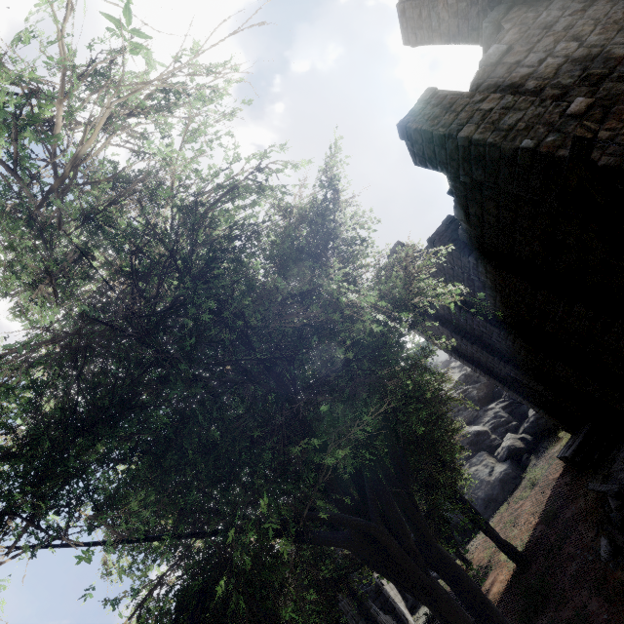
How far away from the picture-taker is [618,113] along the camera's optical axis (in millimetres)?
5617

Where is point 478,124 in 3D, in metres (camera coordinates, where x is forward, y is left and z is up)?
(6.85, -3.65, 4.12)

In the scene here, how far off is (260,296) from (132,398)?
5.72ft

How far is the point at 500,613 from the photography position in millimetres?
5004

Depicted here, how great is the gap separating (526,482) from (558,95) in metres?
25.6

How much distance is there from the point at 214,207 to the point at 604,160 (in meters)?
6.59

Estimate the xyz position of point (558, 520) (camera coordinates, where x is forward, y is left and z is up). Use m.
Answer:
(13.40, -10.57, -8.94)

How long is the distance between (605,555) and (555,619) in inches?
93.1

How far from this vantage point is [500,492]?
2427 centimetres

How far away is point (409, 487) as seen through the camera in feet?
21.8

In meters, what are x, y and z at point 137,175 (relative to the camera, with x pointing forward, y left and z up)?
(4.29, 2.39, 1.87)

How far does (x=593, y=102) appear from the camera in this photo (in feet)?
19.2

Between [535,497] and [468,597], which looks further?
[535,497]

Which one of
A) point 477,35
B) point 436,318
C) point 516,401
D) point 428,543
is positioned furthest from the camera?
point 516,401

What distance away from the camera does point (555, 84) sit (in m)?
6.75

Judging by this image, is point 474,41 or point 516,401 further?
point 516,401

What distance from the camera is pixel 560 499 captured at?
48.5ft

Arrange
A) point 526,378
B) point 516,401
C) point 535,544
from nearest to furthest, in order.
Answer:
point 535,544 < point 526,378 < point 516,401

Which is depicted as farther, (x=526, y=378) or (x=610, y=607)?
(x=526, y=378)

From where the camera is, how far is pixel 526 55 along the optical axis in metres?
7.45

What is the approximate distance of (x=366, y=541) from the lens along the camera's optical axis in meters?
4.84

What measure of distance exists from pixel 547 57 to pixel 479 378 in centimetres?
3574

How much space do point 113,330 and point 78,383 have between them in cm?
51
